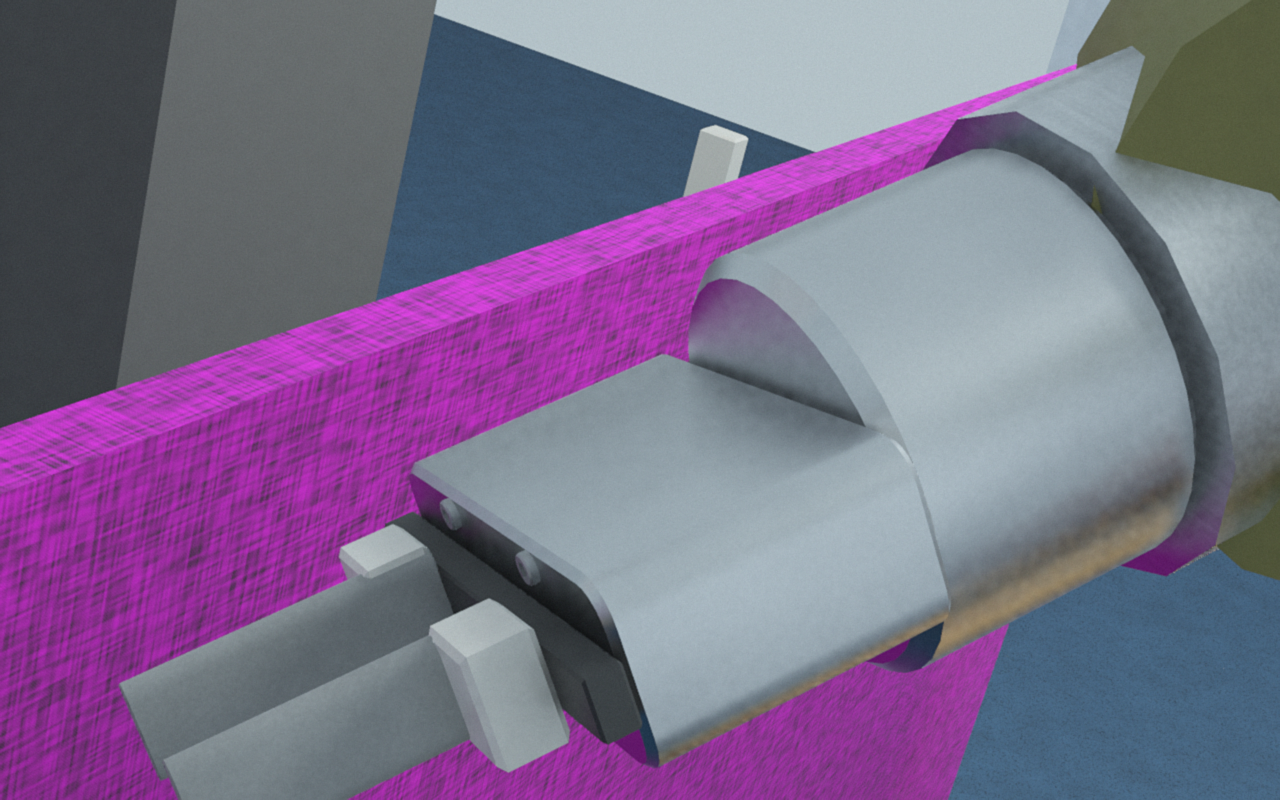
Can you tell how far pixel column 1089, row 335 is from the camera?
Answer: The distance between the lens and pixel column 1089, row 335 is 29.7 centimetres.
Give me the depth of pixel column 823, row 540.
Answer: Pixel column 823, row 540 has a depth from the camera of 27.3 centimetres.
Pixel column 380, row 582 and pixel column 819, row 697: which one is nearer to the camera?
Answer: Looking at pixel column 380, row 582 and pixel column 819, row 697, the camera sits closer to pixel column 380, row 582.
